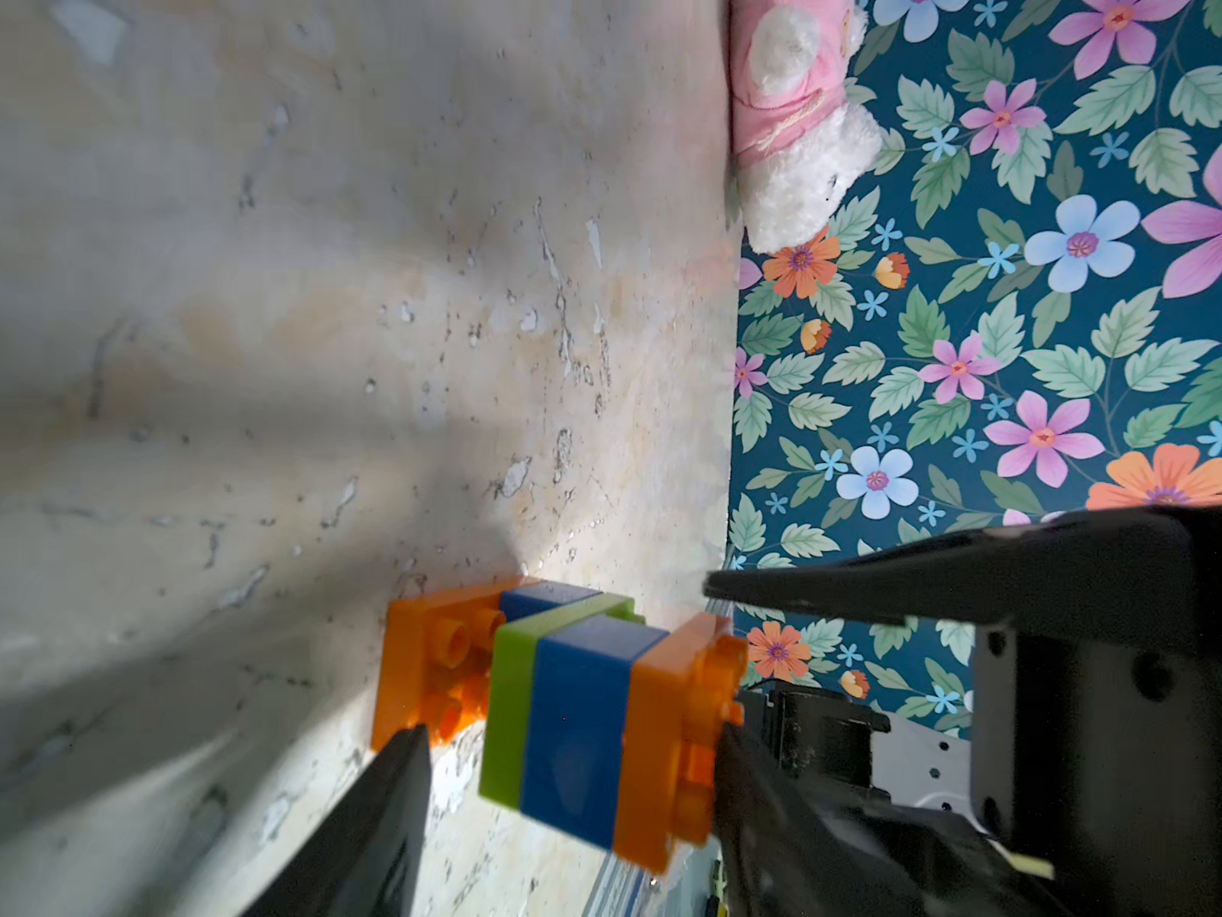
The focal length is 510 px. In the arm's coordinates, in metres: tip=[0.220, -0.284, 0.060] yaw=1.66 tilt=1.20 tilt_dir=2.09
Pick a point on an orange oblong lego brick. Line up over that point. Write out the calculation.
Orange oblong lego brick: at (689, 670)
Spot straight below the gripper: (579, 751)
Offset right in the picture ~ 0.007 m
Offset up in the picture ~ 0.014 m
Picture right, in the arm's axes = (cos(yaw), sin(yaw)) = (cos(1.66), sin(1.66)) = (-0.089, 0.996)
Picture up, in the arm's axes = (-sin(yaw), cos(yaw)) = (-0.996, -0.089)
Move = offset right * picture right + offset up * picture up = 0.007 * (-0.089, 0.996) + 0.014 * (-0.996, -0.089) = (-0.015, 0.006) m
New position = tip + move = (0.220, -0.284) + (-0.015, 0.006) = (0.205, -0.278) m
Distance to move = sqrt((-0.015)**2 + 0.006**2) = 0.016 m
Lined up before moving (within 0.02 m)? 0.016 < 0.02, so yes
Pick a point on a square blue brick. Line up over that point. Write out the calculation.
Square blue brick: at (586, 657)
Spot straight below the gripper: (579, 751)
Offset right in the picture ~ 0.000 m
Offset up in the picture ~ 0.016 m
Picture right, in the arm's axes = (cos(yaw), sin(yaw)) = (cos(1.66), sin(1.66)) = (-0.089, 0.996)
Picture up, in the arm's axes = (-sin(yaw), cos(yaw)) = (-0.996, -0.089)
Move = offset right * picture right + offset up * picture up = 0.000 * (-0.089, 0.996) + 0.016 * (-0.996, -0.089) = (-0.016, -0.001) m
New position = tip + move = (0.220, -0.284) + (-0.016, -0.001) = (0.204, -0.285) m
Distance to move = sqrt((-0.016)**2 + (-0.001)**2) = 0.016 m
Lined up before moving (within 0.02 m)? 0.016 < 0.02, so yes
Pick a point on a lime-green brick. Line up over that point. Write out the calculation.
Lime-green brick: at (515, 641)
Spot straight below the gripper: (579, 751)
Offset right in the picture ~ 0.001 m
Offset up in the picture ~ 0.017 m
Picture right, in the arm's axes = (cos(yaw), sin(yaw)) = (cos(1.66), sin(1.66)) = (-0.089, 0.996)
Picture up, in the arm's axes = (-sin(yaw), cos(yaw)) = (-0.996, -0.089)
Move = offset right * picture right + offset up * picture up = 0.001 * (-0.089, 0.996) + 0.017 * (-0.996, -0.089) = (-0.017, -0.001) m
New position = tip + move = (0.220, -0.284) + (-0.017, -0.001) = (0.203, -0.285) m
Distance to move = sqrt((-0.017)**2 + (-0.001)**2) = 0.017 m
Lined up before moving (within 0.02 m)? 0.017 < 0.02, so yes
